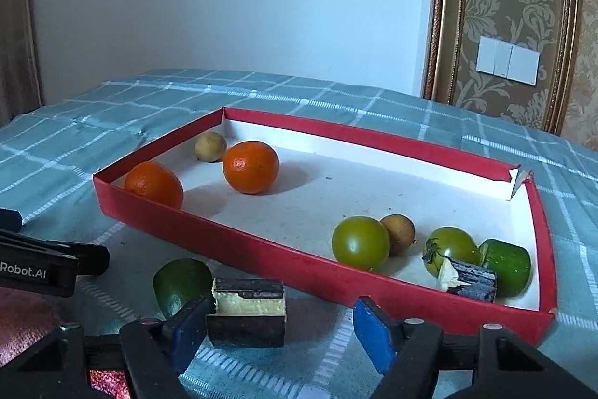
Which way, left or right, should the orange at x=251, y=164 be dragged across the image to reach the brown fruit at x=401, y=229?
right
Does the orange at x=251, y=164 exceed the width that fits between gripper fingers opened to 0.079 m? Answer yes or no.
no
